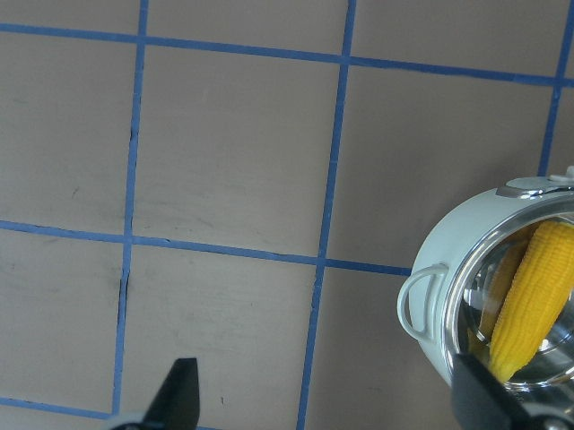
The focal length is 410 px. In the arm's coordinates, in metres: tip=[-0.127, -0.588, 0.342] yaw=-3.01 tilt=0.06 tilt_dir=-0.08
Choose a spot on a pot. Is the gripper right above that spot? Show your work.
Pot: pixel (445, 291)
Spot straight below the gripper: (316, 237)
Gap right in the image ≈ 0.113 m
Gap up in the image ≈ -0.030 m
Image right, in the arm's axes = (cos(yaw), sin(yaw)) = (cos(-3.01), sin(-3.01)) = (-0.991, -0.131)
Image up, in the arm's axes = (-sin(yaw), cos(yaw)) = (0.131, -0.991)
Move = gap right × image right + gap up × image up = 0.113 × (-0.991, -0.131) + (-0.030) × (0.131, -0.991) = (-0.116, 0.015) m
New position = tip + move = (-0.127, -0.588) + (-0.116, 0.015) = (-0.243, -0.573) m
Length of the move = √((-0.116)² + 0.015²) = 0.117 m
Lined up (within 0.02 m)? 0.117 ≥ 0.02, so no
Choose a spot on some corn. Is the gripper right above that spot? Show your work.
Corn: pixel (543, 282)
Spot straight below the gripper: (316, 237)
Gap right in the image ≈ 0.218 m
Gap up in the image ≈ -0.032 m
Image right, in the arm's axes = (cos(yaw), sin(yaw)) = (cos(-3.01), sin(-3.01)) = (-0.991, -0.131)
Image up, in the arm's axes = (-sin(yaw), cos(yaw)) = (0.131, -0.991)
Move = gap right × image right + gap up × image up = 0.218 × (-0.991, -0.131) + (-0.032) × (0.131, -0.991) = (-0.220, 0.003) m
New position = tip + move = (-0.127, -0.588) + (-0.220, 0.003) = (-0.347, -0.585) m
Length of the move = √((-0.220)² + 0.003²) = 0.220 m
Lined up (within 0.02 m)? 0.220 ≥ 0.02, so no
